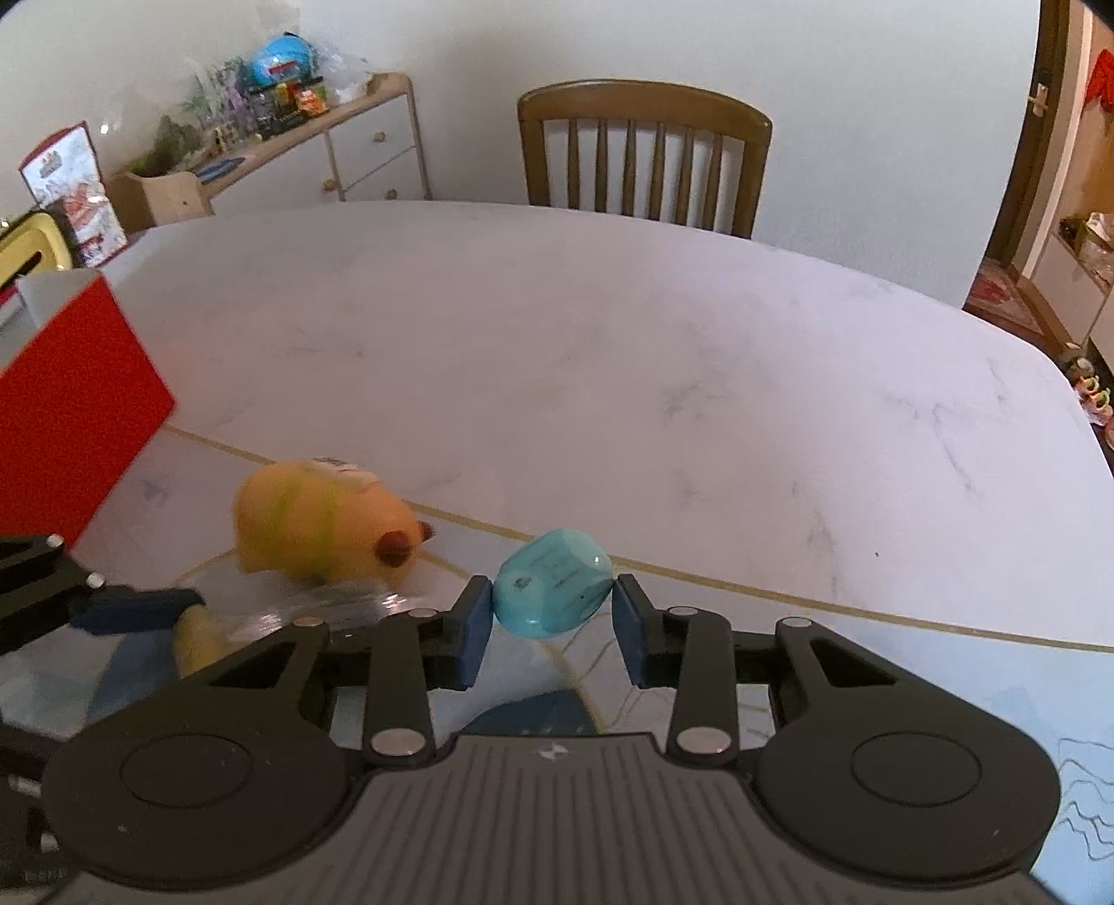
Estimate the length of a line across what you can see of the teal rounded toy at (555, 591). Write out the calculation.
Actual size ~ 2.6 cm
Edge pixels: (524, 545), (578, 626)
Size in pixels = sqrt((578 - 524)**2 + (626 - 545)**2) = 97 px
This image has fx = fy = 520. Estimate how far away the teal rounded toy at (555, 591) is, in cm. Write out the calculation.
Distance from the camera = focal length * actual size / size in pixels = 520 * 2.6 / 97 = 13.9 cm
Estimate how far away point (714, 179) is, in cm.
78.9
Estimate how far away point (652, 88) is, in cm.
69.3
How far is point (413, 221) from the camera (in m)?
0.403
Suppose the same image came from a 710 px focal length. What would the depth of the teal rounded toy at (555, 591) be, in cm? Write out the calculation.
Distance from the camera = focal length * actual size / size in pixels = 710 * 2.6 / 97 = 19.0 cm
